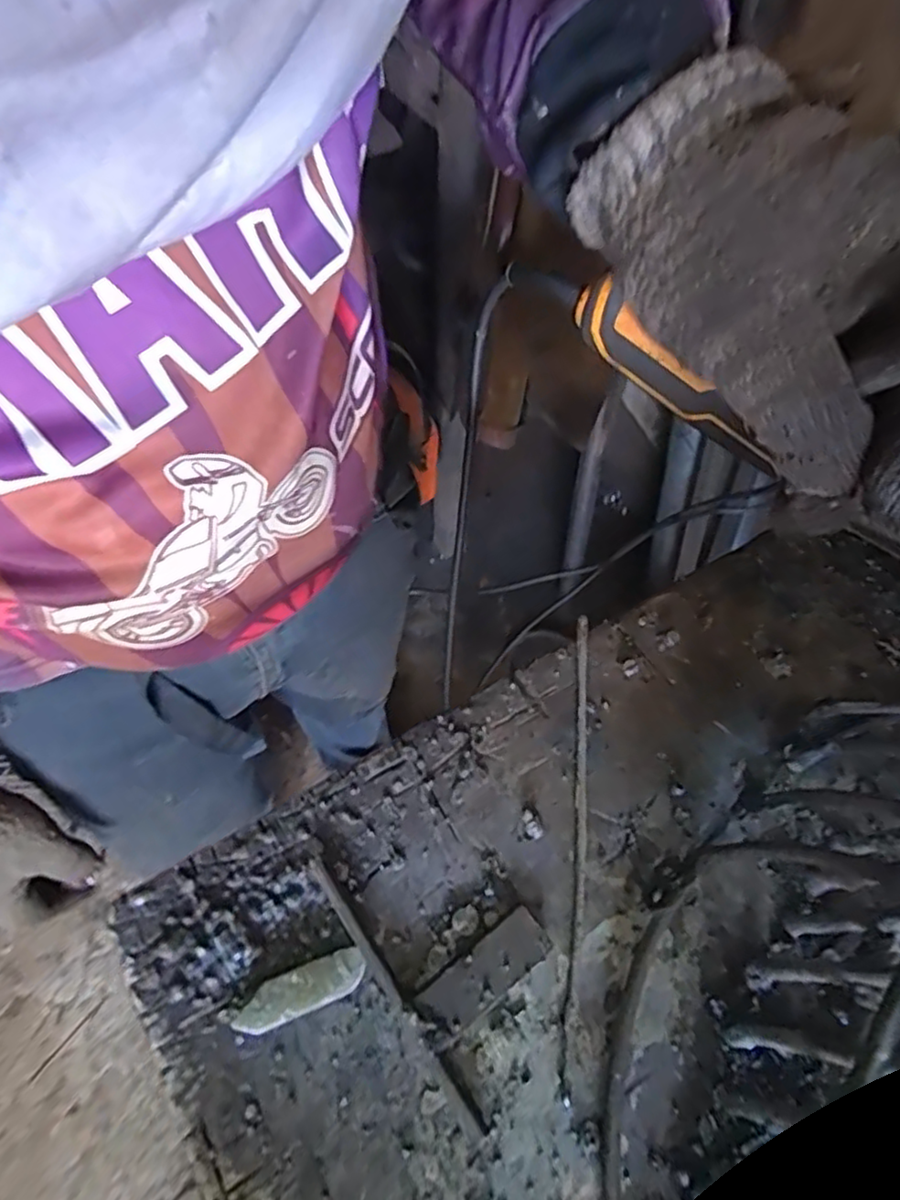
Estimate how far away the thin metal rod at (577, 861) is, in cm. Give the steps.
Opposite edges: (587, 617), (565, 1101)
Real size across the line of sight ≈ 16.6 cm
Size in the image = √((587 - 565)² + (1101 - 617)²) = 484 px
Focal length ≈ 650 px
Distance from the camera = focal length × real size / size in the image = 650 × 16.6 / 484 = 22.3 cm
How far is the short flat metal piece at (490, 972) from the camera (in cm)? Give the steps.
Opposite edges: (426, 1020), (537, 923)
Real size across the line of sight ≈ 4.5 cm
Size in the image = √((537 - 426)² + (1020 - 923)²) = 147 px
Distance from the camera = focal length × real size / size in the image = 650 × 4.5 / 147 = 19.9 cm
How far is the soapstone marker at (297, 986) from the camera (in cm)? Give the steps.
Opposite edges: (230, 1025), (366, 963)
Real size across the line of sight ≈ 4.4 cm
Size in the image = √((366 - 230)² + (1025 - 963)²) = 149 px
Distance from the camera = focal length × real size / size in the image = 650 × 4.4 / 149 = 19.2 cm
